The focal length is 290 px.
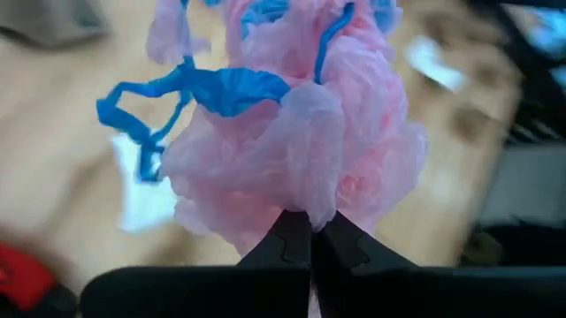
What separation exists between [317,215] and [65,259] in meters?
0.314

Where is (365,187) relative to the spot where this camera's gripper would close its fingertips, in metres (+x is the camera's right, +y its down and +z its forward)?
(0.023, -0.009, 0.007)

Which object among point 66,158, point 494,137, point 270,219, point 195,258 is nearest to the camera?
point 270,219

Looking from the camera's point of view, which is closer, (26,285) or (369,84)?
(369,84)

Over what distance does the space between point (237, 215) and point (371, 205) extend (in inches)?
2.18

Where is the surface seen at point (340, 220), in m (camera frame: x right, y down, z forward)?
(0.016, 0.017, 0.083)

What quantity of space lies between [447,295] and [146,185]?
13.14 inches

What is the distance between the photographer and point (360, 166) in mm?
114

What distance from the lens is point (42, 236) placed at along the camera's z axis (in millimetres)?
277

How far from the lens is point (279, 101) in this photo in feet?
0.333

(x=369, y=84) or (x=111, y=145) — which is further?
(x=111, y=145)

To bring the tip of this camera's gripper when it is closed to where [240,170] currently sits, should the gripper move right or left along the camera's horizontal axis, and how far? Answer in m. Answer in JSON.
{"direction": "left", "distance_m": 0.026}

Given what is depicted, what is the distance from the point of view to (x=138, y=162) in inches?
12.43

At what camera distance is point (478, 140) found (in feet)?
1.959

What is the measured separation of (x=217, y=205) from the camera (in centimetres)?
11.5

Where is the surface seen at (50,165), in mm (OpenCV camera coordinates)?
(-236, 4, 285)

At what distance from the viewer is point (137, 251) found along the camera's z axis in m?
0.312

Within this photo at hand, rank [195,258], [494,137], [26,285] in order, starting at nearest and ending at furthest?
1. [26,285]
2. [195,258]
3. [494,137]

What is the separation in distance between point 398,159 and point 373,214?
2.5 centimetres

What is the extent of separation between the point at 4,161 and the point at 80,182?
64mm

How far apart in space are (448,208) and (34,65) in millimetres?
647

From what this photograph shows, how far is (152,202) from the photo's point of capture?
0.321m

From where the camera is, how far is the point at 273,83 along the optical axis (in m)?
0.103

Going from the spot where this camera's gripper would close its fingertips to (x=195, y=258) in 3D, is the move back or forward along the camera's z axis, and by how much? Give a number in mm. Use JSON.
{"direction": "forward", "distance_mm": 229}

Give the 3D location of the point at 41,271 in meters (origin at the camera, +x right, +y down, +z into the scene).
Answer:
(-0.227, 0.102, 0.264)

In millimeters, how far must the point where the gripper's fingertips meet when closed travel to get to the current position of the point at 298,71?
56
